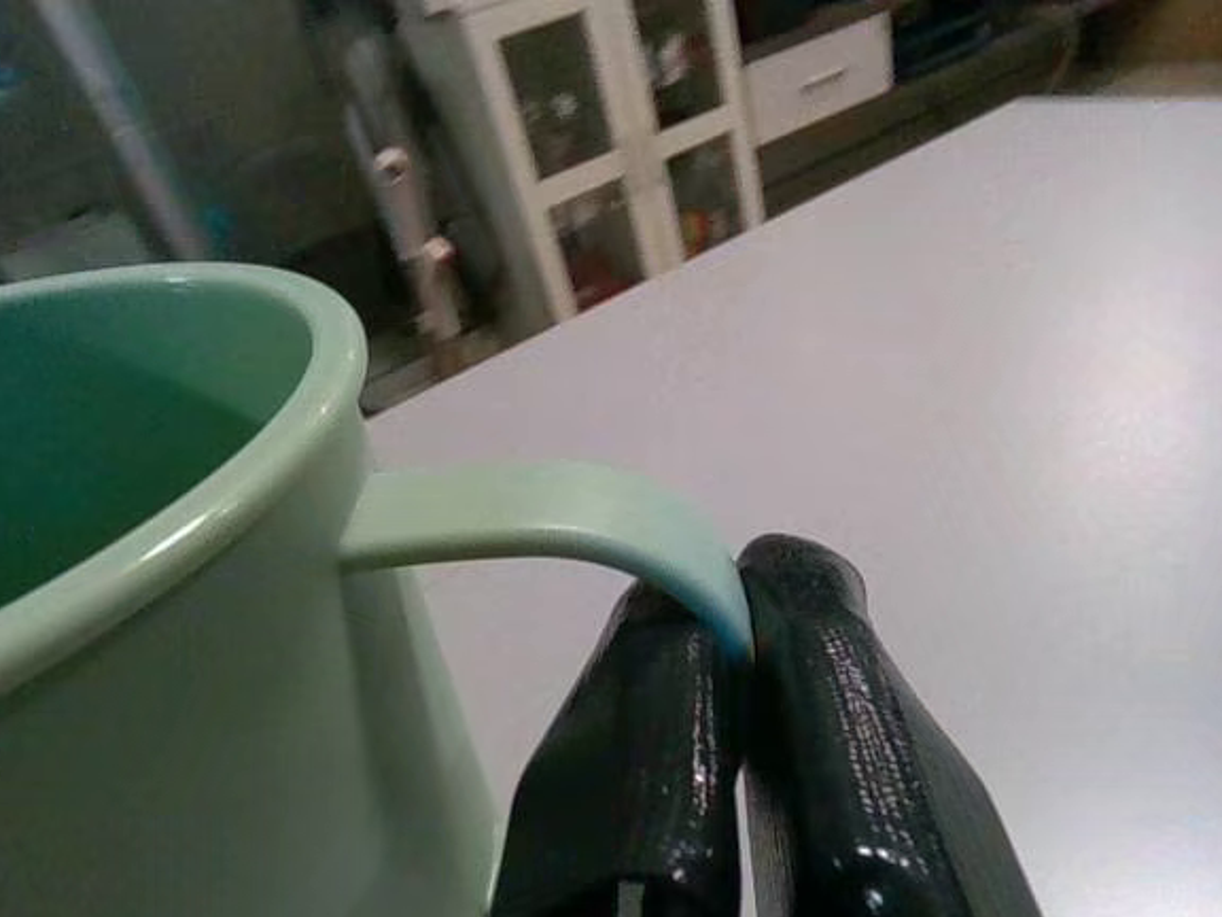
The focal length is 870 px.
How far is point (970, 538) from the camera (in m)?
0.336
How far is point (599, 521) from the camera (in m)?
0.075
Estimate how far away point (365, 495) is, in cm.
8.6
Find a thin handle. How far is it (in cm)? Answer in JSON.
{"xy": [510, 510], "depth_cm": 7.8}
